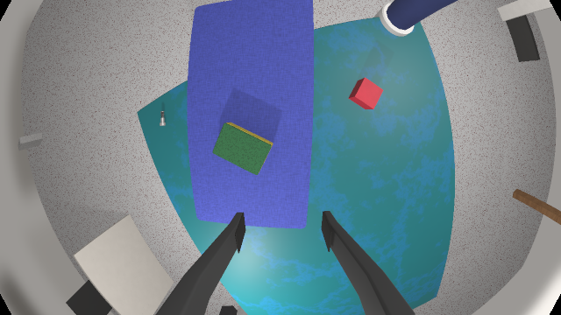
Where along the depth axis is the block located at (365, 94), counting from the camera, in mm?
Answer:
334mm.
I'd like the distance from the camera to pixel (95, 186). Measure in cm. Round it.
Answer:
119cm.
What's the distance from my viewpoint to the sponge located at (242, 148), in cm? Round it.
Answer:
38cm.
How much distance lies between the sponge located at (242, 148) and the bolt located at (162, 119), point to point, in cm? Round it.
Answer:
22cm.
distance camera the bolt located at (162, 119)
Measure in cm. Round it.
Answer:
40cm.
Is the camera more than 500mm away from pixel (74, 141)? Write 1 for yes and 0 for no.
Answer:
1
